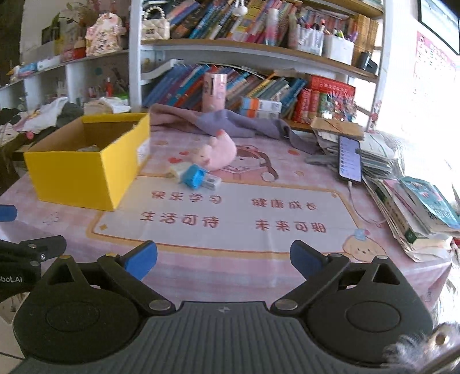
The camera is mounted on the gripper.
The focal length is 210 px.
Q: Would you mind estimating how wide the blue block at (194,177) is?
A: About 4.0 cm.
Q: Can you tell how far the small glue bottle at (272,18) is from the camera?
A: About 55.8 cm.
